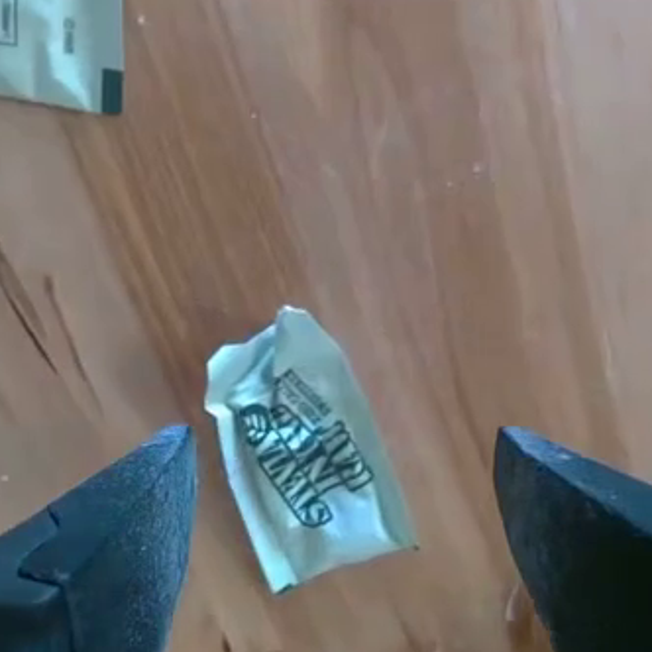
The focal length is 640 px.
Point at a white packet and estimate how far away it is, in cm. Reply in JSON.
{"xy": [315, 488], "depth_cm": 13.1}
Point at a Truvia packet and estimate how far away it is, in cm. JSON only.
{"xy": [10, 42], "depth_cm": 9.9}
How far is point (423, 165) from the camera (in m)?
0.12
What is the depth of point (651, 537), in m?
0.07
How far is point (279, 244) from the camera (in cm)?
11.6
